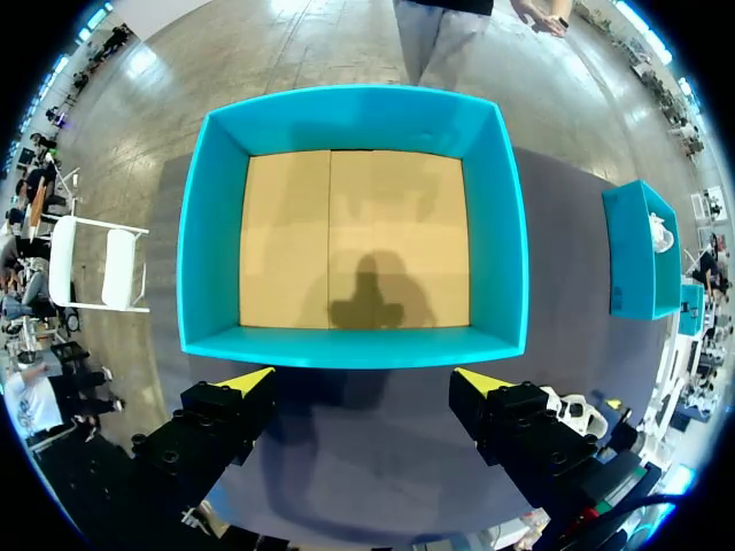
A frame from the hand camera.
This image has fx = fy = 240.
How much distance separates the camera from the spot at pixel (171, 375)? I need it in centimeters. 35
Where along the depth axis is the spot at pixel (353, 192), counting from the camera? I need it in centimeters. 34
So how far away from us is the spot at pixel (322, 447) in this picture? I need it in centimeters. 35
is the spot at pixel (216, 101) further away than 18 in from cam Yep.
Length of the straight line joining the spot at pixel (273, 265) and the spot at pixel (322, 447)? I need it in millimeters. 317
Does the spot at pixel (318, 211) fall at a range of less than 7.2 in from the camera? Nope.
